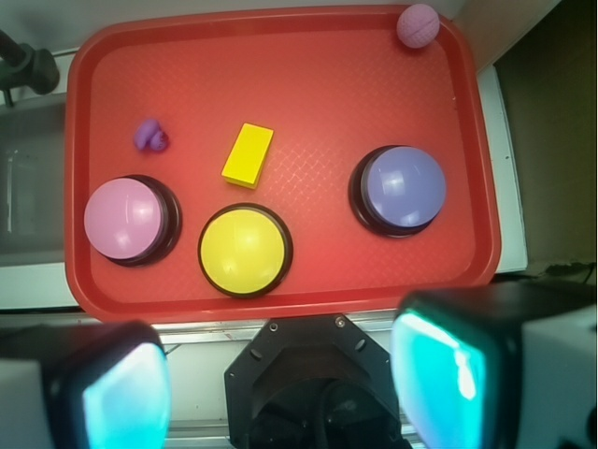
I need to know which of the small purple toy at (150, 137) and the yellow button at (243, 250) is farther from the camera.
small purple toy
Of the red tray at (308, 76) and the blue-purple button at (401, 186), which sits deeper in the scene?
red tray
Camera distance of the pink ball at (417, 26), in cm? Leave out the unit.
29.4
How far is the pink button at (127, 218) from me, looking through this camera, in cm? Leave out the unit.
27.1
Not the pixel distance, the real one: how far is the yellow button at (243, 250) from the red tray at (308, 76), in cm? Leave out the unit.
19.6
